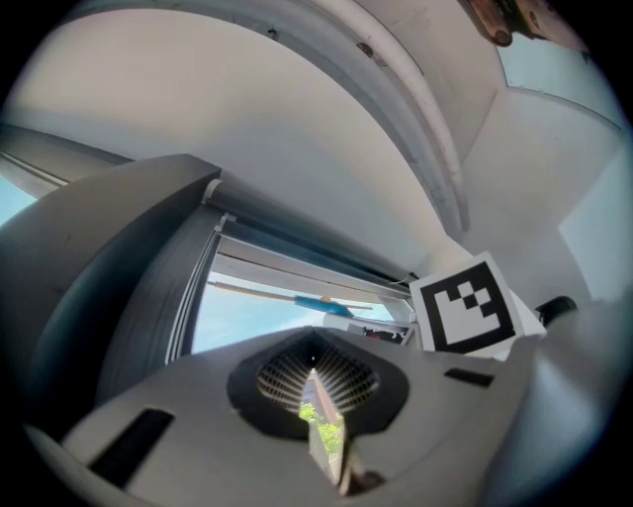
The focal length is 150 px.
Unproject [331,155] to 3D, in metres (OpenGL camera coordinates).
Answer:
(0.040, 0.194, -0.264)

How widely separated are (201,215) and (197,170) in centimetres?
7.2

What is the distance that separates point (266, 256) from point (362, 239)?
0.291 metres

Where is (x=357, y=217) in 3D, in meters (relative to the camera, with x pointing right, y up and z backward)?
(0.119, 0.095, -0.374)

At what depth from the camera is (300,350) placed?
8.6cm

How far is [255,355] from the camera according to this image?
0.065 meters

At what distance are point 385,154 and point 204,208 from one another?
14.63 inches

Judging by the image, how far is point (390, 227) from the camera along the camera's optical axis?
43.5cm

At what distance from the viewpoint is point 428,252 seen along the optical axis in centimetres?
62.8

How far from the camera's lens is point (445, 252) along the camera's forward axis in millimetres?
579

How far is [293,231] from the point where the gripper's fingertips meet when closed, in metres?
0.140

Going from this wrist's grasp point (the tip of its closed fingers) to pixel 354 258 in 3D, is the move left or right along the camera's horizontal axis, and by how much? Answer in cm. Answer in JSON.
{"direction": "right", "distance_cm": 7.8}

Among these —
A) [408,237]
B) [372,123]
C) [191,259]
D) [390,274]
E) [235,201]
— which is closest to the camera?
[191,259]

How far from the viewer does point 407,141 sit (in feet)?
1.593

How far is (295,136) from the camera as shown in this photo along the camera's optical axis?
225 mm

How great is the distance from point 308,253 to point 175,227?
0.165m

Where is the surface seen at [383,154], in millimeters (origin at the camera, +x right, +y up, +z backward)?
(165, 228, -288)

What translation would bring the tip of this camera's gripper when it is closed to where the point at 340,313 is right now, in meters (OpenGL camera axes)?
(0.031, -0.028, -0.083)

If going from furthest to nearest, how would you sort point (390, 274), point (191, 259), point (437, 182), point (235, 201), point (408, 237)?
point (437, 182) > point (408, 237) > point (390, 274) > point (235, 201) > point (191, 259)

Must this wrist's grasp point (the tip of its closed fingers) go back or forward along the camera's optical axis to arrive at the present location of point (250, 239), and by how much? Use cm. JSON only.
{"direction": "forward", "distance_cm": 6.2}

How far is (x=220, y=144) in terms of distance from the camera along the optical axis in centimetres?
19.4

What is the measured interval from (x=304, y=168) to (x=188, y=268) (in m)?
0.259

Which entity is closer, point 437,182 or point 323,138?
point 323,138

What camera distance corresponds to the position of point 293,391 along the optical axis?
75mm

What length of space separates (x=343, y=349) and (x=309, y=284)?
27.5cm

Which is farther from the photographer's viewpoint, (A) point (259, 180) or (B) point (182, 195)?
(A) point (259, 180)
